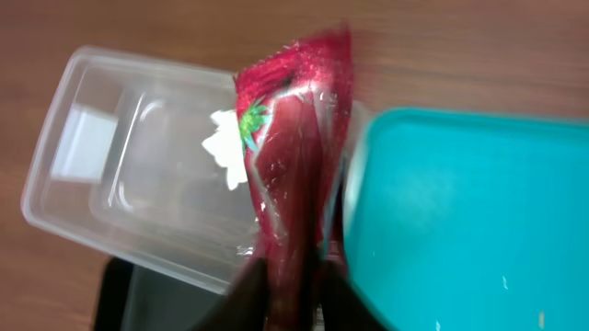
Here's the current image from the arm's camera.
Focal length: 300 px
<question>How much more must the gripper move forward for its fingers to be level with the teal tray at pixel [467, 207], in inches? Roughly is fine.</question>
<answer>I'd say 8 inches.</answer>
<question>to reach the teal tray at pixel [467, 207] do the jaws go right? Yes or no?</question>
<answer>Yes.</answer>
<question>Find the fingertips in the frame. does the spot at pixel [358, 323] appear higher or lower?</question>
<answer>The spot at pixel [358, 323] is lower in the frame.</answer>
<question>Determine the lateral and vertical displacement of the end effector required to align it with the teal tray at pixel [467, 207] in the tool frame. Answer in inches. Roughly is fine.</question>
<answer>Move the gripper 7 inches to the right and 4 inches down.</answer>
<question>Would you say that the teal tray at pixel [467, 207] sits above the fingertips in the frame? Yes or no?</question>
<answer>Yes.</answer>
